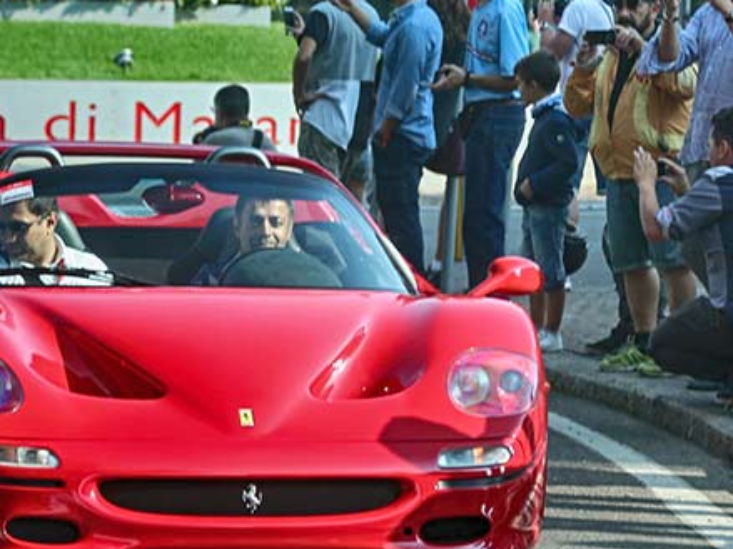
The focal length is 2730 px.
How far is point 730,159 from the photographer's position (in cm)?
1086

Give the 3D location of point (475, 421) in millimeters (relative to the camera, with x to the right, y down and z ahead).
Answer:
(282, 382, 7107)

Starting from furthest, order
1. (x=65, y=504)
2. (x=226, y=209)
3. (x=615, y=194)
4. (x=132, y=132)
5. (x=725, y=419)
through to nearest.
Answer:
(x=132, y=132) → (x=615, y=194) → (x=725, y=419) → (x=226, y=209) → (x=65, y=504)

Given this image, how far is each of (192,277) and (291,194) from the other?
400mm

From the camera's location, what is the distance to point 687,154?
476 inches

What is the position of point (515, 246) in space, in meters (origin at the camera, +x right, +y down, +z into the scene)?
(1.12, -0.21, 20.59)

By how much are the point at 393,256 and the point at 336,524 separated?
1.53 metres

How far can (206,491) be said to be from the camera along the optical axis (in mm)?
6801

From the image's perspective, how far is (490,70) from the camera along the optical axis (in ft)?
46.4

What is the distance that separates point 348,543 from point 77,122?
858 inches

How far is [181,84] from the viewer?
2897 centimetres

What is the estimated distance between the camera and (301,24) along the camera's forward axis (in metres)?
15.1

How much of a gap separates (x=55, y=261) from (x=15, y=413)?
1.25 m

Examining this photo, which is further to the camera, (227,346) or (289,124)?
(289,124)

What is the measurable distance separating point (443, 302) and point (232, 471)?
1.14 meters

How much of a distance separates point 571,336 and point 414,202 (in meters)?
1.20

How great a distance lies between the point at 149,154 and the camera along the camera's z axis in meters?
9.44

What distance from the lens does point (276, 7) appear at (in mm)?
35269

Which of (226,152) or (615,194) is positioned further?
(615,194)

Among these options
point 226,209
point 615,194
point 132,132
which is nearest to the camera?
point 226,209

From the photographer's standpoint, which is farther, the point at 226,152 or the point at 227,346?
the point at 226,152

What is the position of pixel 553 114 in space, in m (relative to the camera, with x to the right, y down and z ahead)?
(0.93, -0.79, 13.56)

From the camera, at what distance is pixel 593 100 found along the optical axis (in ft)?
44.1
